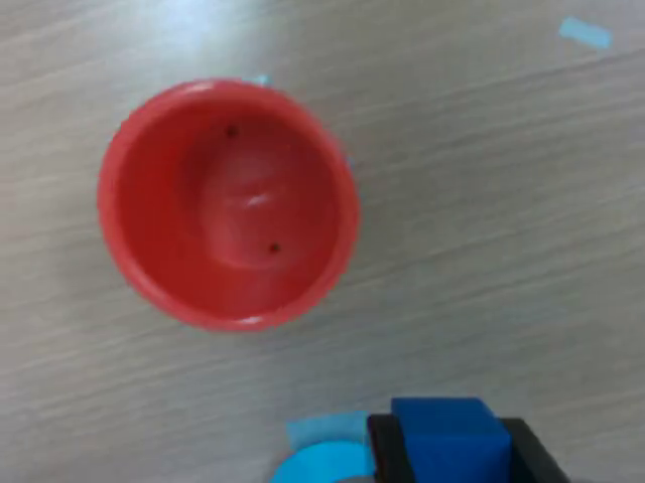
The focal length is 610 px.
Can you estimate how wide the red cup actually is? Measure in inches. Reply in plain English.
Roughly 3.7 inches.
